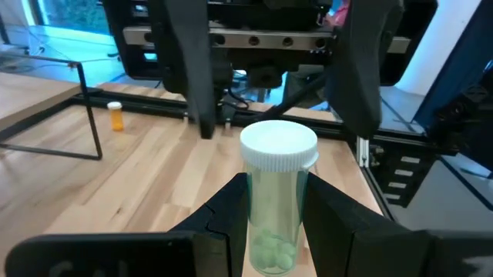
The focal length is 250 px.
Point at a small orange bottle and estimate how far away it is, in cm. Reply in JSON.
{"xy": [113, 105], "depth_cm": 53.7}
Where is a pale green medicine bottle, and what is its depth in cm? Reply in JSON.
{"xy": [280, 152], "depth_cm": 7.6}
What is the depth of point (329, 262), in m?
0.072
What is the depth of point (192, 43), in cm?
10.9
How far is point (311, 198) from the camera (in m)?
0.086
